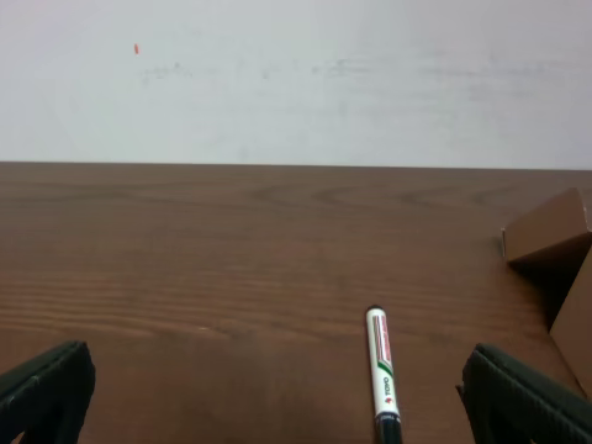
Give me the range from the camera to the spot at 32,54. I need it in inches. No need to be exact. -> 21 inches
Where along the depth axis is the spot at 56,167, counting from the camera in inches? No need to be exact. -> 24 inches
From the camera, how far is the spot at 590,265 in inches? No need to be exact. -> 11 inches
